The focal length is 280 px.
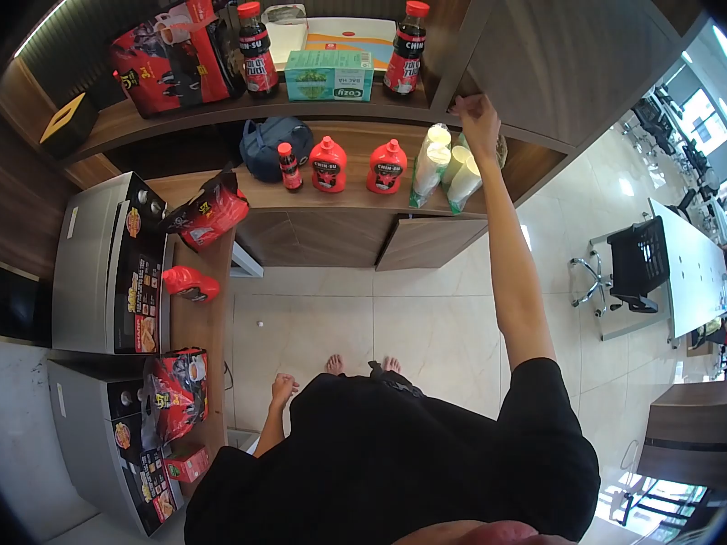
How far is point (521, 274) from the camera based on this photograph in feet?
1.069

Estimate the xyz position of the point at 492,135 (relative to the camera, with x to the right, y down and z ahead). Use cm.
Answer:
(21.3, -22.7, 38.5)

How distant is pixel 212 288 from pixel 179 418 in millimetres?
373

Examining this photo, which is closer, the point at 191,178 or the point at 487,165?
the point at 487,165

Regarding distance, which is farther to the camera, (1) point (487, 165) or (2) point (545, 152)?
(2) point (545, 152)

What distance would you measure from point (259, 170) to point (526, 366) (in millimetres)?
859

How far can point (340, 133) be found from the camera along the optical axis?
88.9 centimetres

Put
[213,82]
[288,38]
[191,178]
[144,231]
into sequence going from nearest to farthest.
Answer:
[213,82], [288,38], [144,231], [191,178]

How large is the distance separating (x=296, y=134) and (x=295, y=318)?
1.020 meters

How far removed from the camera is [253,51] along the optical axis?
323 mm

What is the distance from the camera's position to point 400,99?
0.462 metres

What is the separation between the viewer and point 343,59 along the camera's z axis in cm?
36.6

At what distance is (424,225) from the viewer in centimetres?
95.5

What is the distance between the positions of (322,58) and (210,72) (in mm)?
204

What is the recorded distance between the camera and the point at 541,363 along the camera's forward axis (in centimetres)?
25.3

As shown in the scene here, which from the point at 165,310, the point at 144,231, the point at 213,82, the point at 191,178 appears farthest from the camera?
the point at 191,178

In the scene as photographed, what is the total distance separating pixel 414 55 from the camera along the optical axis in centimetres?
35.4

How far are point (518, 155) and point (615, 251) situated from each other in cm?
134.1

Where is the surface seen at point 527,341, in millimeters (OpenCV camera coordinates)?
(197, 84, 287)

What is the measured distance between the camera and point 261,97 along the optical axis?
1.407ft

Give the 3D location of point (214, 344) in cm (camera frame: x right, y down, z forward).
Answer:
(-43.4, 21.2, 71.2)

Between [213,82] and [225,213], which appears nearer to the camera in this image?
[213,82]

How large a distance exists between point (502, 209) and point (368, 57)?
0.339 metres
